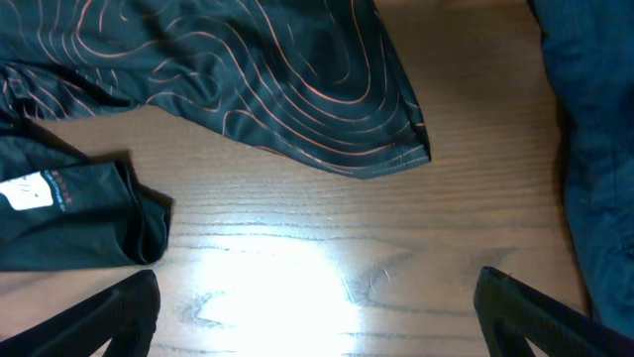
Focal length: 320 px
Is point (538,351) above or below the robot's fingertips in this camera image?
Below.
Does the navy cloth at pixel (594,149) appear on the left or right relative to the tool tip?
Right.
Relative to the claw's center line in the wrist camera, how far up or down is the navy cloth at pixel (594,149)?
Up by 2 mm.
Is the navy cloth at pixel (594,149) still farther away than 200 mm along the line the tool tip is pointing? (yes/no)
No.
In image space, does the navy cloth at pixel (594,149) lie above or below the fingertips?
Above.
